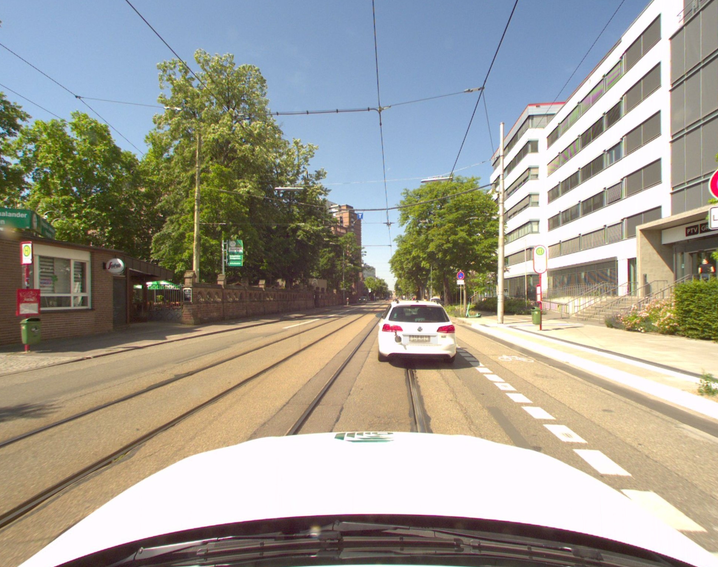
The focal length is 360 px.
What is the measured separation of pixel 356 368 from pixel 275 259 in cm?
3163

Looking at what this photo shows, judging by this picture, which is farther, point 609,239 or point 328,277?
point 328,277

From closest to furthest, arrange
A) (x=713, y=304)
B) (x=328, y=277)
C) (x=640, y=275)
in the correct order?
(x=713, y=304)
(x=640, y=275)
(x=328, y=277)

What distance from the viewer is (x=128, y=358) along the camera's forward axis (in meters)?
9.26

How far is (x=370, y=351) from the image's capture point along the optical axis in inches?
389

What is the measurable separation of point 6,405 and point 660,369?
11.2 meters

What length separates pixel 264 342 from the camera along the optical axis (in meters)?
12.3

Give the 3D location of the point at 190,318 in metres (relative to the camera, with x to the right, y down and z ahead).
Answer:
(-8.92, 1.86, 18.90)

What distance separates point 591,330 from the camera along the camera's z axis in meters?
14.5

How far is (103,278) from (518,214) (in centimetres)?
4440

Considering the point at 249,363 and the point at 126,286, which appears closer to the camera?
the point at 249,363

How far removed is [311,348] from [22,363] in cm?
703

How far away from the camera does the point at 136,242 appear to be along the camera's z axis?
48.1 m

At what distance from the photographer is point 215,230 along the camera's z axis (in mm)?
27041

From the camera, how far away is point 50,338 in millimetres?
12257

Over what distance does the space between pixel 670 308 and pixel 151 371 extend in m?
15.5

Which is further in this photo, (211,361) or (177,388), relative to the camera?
(211,361)

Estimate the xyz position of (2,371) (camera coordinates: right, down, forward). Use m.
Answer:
(-7.77, 1.91, 7.77)

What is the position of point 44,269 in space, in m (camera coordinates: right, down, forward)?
(-11.20, -0.49, 12.80)

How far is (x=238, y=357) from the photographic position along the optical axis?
30.7ft

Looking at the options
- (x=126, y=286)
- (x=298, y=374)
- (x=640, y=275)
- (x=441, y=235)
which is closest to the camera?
(x=298, y=374)

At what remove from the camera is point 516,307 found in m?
28.7

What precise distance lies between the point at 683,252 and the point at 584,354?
16.6 meters
